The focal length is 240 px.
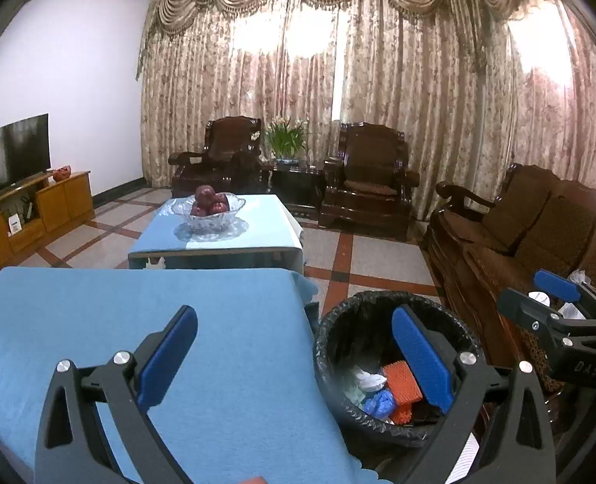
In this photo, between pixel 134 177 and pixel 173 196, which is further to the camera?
pixel 134 177

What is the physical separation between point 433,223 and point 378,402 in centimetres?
160.4

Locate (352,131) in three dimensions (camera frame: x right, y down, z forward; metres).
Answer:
(0.591, -1.196, 2.367)

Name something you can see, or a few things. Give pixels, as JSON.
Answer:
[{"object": "dark wooden sofa", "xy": [530, 236]}]

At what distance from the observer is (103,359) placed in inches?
11.73

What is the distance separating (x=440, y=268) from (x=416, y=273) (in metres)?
0.206

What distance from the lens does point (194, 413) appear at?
261 mm

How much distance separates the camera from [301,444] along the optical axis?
0.783 feet

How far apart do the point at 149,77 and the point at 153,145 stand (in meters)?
1.179

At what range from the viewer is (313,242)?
6.234 ft

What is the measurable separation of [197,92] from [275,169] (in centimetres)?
182.2

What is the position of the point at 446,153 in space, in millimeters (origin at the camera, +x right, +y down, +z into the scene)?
(1701, -1016, 2249)

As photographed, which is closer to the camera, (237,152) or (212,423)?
(212,423)

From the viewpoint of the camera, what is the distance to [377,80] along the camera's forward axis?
213.3 cm

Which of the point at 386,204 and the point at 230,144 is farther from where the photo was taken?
the point at 230,144

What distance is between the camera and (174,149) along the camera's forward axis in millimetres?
3037

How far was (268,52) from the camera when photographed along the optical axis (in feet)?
7.257

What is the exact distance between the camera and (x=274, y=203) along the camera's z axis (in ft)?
3.675
